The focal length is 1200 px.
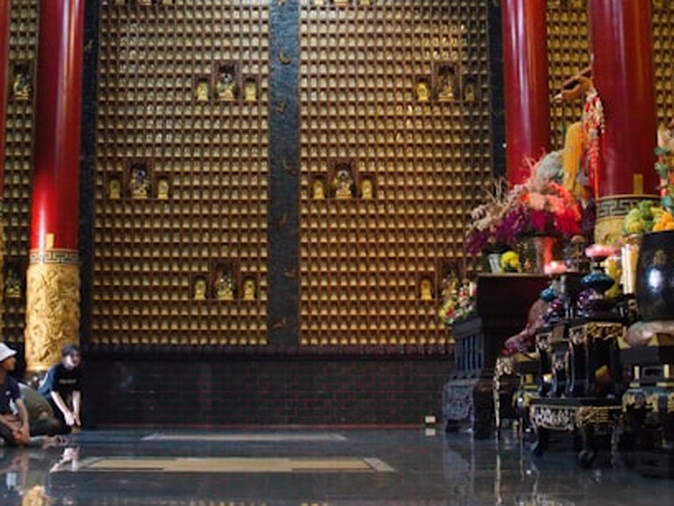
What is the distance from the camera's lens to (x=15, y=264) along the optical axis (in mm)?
17793

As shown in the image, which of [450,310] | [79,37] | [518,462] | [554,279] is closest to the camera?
[518,462]

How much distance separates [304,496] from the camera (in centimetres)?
497

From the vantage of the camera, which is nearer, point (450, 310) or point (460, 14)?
point (450, 310)

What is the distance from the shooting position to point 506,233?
11.8m

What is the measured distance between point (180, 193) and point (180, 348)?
2309 millimetres

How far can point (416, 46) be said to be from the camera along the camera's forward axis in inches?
717

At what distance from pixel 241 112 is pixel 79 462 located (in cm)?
1108

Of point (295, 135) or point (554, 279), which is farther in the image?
point (295, 135)

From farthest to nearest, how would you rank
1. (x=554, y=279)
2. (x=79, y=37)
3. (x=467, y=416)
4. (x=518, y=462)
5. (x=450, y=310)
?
(x=79, y=37)
(x=450, y=310)
(x=467, y=416)
(x=554, y=279)
(x=518, y=462)

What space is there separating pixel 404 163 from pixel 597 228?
266 inches

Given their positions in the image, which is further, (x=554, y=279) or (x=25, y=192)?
(x=25, y=192)

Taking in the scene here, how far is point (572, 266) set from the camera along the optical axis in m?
10.5

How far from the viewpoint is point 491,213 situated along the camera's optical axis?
11.9m

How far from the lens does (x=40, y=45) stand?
51.3ft

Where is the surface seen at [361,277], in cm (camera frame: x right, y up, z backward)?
(36, -35, -1767)

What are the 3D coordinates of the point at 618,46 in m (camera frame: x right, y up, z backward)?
(2.73, 2.00, -11.52)

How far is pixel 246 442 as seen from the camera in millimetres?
10801

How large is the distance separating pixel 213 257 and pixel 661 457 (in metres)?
12.4

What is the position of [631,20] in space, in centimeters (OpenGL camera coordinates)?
(286, 226, -1152)

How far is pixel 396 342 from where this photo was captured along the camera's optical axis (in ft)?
57.1

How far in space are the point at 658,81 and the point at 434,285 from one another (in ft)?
15.4

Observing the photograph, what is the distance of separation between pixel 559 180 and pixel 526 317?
2136mm
